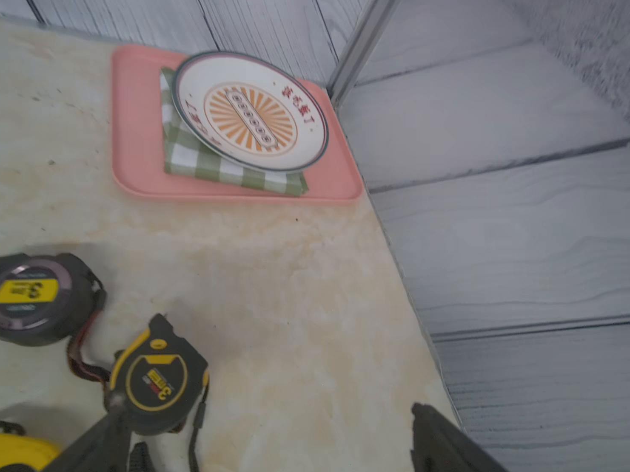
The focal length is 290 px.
camera to the plate at <249, 111> distance pls
Use centimetres. Return JSON. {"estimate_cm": 36.0}
Is the checked cloth at <225, 172> more than 60 cm from where the picture was taken? Return JSON. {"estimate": false}
What depth would a depth sensor at the camera report for the surface at <106, 78>? Use centimetres. Return JSON. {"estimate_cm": 31.7}
Quick one: depth of the black-and-yellow tape measure at <158, 386>? Use centimetres. Return JSON. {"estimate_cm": 17.5}
